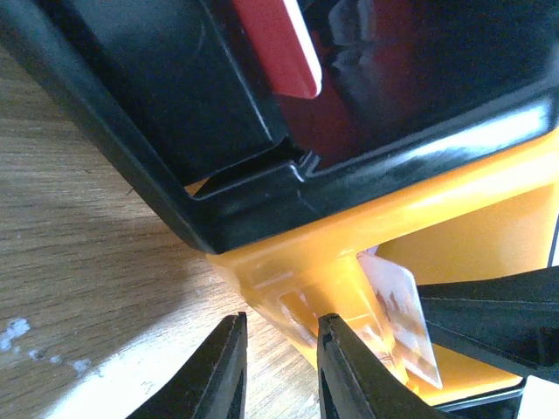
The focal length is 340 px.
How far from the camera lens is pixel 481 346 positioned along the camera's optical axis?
11.8cm

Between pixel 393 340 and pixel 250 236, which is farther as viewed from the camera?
pixel 393 340

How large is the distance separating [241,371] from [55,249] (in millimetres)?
56

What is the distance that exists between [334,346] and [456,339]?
0.07m

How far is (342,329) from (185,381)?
3.8 centimetres

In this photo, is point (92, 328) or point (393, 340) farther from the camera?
point (393, 340)

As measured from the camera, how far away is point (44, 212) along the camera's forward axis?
0.233 feet

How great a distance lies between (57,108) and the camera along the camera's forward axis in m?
0.07

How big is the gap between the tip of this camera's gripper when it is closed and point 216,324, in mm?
28

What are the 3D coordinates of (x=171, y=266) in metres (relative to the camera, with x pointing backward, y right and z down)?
(-0.096, -0.030, 0.015)

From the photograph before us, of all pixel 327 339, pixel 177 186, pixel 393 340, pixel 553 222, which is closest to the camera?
pixel 177 186

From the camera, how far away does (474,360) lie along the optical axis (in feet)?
0.43

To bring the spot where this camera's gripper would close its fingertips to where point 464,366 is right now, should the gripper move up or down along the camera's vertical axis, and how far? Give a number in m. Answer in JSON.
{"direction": "down", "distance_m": 0.025}

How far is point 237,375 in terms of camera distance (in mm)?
87

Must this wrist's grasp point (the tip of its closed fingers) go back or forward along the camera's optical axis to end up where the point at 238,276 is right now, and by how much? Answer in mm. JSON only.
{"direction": "back", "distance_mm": 25}

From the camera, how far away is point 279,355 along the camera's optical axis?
14.3cm

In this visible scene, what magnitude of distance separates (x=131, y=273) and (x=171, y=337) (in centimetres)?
2.5

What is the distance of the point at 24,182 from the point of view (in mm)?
68

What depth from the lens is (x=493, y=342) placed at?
0.388ft

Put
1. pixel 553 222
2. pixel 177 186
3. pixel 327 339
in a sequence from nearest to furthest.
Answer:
pixel 177 186
pixel 327 339
pixel 553 222

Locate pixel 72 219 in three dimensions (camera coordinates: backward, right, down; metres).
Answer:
(-0.075, -0.046, 0.001)

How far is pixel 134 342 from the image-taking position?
3.61 inches

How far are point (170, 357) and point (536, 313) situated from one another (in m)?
0.11

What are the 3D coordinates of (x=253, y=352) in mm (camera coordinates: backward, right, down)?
(-130, -9, 53)

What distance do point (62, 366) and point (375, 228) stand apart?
7.7 cm

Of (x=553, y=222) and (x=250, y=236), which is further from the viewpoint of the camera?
(x=553, y=222)

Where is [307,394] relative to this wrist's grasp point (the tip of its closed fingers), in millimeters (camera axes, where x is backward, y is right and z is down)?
(-71, 13, 54)
